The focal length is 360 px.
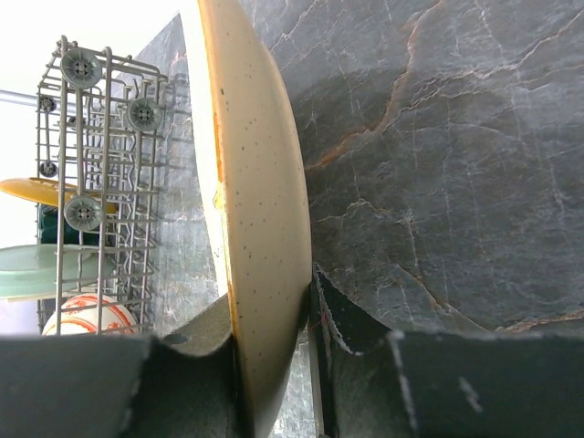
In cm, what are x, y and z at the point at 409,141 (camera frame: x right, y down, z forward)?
(4.8, -3.1, 14.3)

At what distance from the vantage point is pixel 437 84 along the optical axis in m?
0.13

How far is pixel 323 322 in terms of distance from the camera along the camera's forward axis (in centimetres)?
8.7

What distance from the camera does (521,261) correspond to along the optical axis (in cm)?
11.0

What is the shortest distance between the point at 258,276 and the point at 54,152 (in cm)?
75.2

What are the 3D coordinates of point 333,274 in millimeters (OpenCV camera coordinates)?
(21, 27, 176)

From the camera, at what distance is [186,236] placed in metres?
0.33

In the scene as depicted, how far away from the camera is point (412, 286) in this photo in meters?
0.14

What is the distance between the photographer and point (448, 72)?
0.427ft

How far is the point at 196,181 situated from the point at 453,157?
0.23 m

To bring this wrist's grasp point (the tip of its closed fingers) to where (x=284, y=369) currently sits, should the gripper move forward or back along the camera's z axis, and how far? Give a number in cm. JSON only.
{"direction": "back", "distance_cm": 4.6}

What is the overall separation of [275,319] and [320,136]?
0.12 metres

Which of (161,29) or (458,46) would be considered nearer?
(458,46)

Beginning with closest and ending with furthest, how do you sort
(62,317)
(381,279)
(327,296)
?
(327,296) < (381,279) < (62,317)

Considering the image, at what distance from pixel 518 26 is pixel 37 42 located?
650mm

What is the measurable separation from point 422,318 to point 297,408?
3.93 inches

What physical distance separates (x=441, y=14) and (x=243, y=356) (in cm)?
14.0

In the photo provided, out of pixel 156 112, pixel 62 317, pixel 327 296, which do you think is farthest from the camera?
pixel 62 317

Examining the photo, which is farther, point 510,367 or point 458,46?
point 458,46

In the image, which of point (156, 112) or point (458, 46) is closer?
point (458, 46)

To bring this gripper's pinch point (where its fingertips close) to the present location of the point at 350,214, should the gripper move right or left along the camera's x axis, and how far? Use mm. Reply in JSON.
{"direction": "right", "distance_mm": 30}

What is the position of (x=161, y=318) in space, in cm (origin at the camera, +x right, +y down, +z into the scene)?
(-13.6, 10.4, 37.8)

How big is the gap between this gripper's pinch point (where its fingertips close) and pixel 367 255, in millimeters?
38

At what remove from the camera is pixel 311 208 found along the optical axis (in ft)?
0.62

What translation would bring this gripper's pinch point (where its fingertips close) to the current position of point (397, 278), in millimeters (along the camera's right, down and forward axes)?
(46, 3, -3)

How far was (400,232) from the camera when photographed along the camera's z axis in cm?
14.6

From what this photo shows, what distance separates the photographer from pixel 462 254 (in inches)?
4.93
